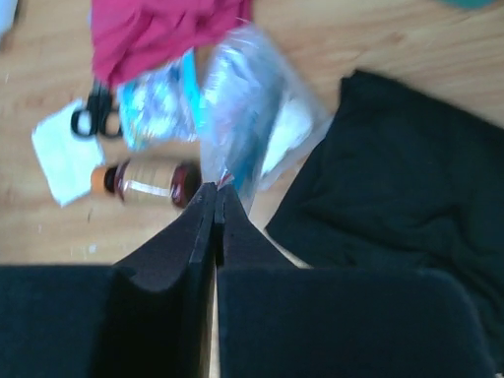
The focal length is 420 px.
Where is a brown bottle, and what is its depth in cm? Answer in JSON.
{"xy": [154, 181], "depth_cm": 36.6}
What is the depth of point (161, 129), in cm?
39.8
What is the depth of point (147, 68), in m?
0.402
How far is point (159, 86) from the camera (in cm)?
40.0
